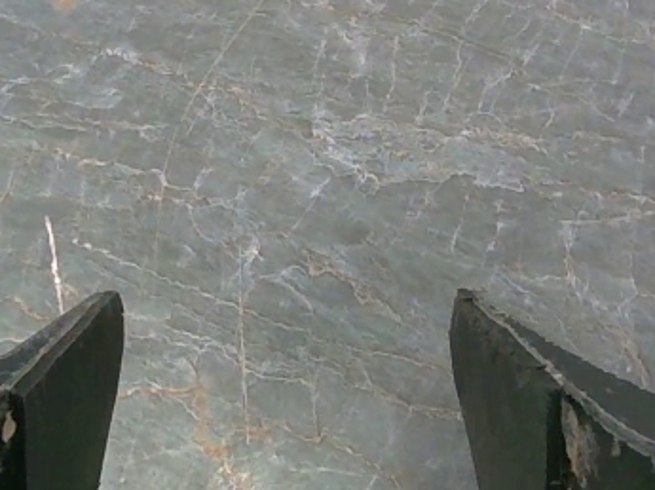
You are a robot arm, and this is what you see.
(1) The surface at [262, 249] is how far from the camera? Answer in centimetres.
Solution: The surface at [262, 249] sits about 31.8 centimetres away.
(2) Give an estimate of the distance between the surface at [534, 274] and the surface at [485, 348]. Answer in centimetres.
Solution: It's about 18.0 centimetres.
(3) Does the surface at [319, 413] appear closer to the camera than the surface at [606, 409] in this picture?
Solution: no
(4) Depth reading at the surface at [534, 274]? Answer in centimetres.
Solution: About 29.8 centimetres from the camera.
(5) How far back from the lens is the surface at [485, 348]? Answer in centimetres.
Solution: Its depth is about 12.6 centimetres.
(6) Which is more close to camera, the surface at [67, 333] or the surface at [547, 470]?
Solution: That would be the surface at [547, 470].
